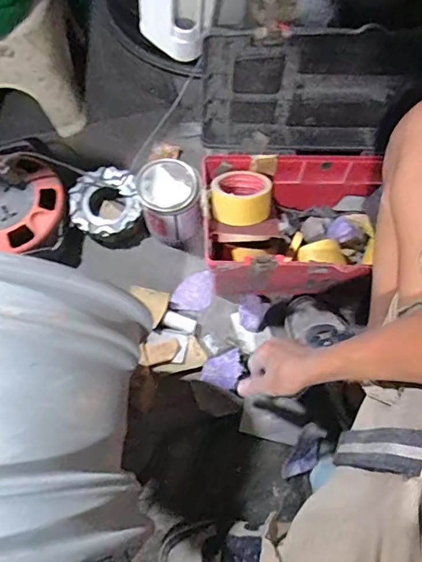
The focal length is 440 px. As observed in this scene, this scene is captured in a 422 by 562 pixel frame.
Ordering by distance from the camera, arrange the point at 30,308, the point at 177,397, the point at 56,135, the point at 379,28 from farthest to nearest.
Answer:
the point at 56,135 → the point at 177,397 → the point at 379,28 → the point at 30,308

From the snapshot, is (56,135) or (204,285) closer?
(204,285)

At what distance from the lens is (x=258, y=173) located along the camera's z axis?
2.358ft

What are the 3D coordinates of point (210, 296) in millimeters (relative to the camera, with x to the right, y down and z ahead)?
(-2, 28, 784)

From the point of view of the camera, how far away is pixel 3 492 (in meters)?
0.33

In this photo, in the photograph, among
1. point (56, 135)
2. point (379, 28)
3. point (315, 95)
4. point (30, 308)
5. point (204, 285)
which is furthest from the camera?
point (56, 135)

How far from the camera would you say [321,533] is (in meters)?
0.42

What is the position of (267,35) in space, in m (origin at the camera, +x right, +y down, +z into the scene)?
(0.069, -0.299, 0.538)

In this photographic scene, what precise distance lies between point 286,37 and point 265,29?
0.03 meters

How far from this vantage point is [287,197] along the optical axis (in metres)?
0.79

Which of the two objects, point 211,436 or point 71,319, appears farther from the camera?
point 211,436

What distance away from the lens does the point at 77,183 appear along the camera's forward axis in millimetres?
805

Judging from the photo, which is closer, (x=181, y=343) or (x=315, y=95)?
(x=315, y=95)

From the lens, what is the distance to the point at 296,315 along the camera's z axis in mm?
746

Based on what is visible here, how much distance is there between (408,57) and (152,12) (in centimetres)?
33.4

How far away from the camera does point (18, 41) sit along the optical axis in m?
0.71

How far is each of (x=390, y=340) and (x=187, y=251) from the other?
446mm

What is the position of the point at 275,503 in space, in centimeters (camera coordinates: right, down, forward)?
(9.6, 33.4, 66.4)

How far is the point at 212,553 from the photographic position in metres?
0.61

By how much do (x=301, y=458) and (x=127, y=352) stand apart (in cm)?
36.6

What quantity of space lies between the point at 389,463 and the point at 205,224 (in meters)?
0.41

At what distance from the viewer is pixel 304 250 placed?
0.73 m
